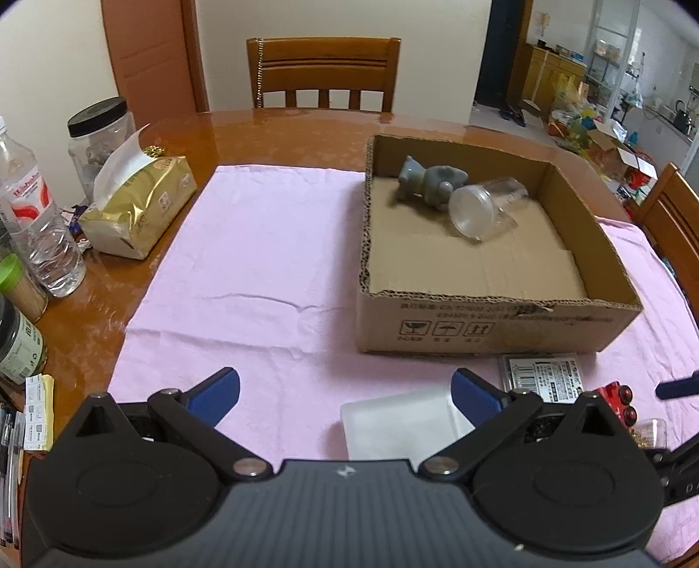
<question>Report the point-to-point distance between point (424,37) and point (480,455). I need it in centimeters. Answer in JSON.</question>
<answer>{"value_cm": 211}</answer>
<question>How far from the camera would you say point (480,455) is in centimeters? Answer in JSON.</question>
<answer>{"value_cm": 6}</answer>
<question>Tell me: point (424,37) or point (87,323), which is nearer the camera? Answer in JSON.</question>
<answer>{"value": "point (87,323)"}</answer>
<question>Which is nearest the camera out of point (121,104) and point (517,50)? Answer in JSON.</question>
<answer>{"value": "point (121,104)"}</answer>
<question>Say whether point (292,351) is located less than 10 cm from the camera that shot this. Answer in JSON.</question>
<answer>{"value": false}</answer>
